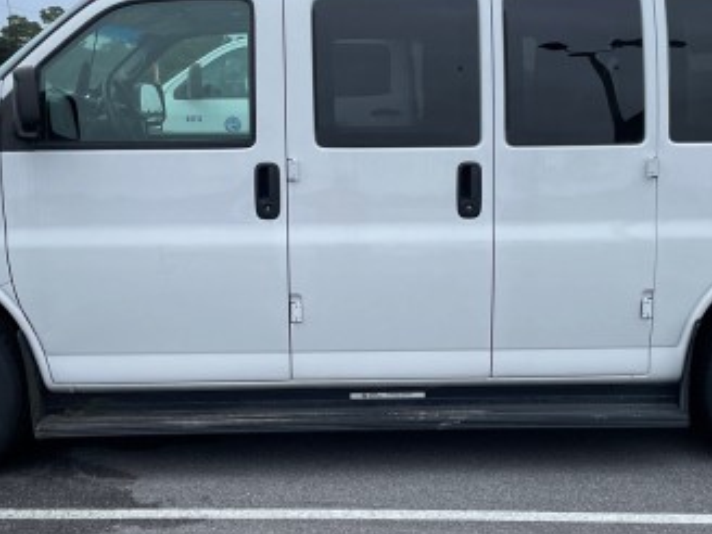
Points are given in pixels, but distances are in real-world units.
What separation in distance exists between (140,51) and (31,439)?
6.53 ft

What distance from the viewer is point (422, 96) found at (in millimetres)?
4965

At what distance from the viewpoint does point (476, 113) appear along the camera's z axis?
4951 mm

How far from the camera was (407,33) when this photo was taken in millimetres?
4990

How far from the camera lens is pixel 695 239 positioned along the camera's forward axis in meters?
5.01

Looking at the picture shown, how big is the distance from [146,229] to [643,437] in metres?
2.70

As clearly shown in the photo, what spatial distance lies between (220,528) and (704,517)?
77.1 inches

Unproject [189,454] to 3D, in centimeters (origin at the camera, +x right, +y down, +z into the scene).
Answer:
(-80, 90, 556)

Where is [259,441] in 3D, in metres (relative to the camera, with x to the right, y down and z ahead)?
(-0.48, 0.88, 5.78)

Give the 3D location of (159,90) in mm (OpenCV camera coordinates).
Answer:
(-838, -755, 4989)

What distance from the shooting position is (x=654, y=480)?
5.10m

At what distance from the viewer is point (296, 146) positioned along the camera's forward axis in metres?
4.94

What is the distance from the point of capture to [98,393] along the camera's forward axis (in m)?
5.21

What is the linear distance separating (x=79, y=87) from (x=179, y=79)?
42cm

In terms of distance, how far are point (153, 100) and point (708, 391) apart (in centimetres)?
278

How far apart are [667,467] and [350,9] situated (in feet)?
8.28

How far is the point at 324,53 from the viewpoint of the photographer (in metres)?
4.96

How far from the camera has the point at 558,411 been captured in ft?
16.8
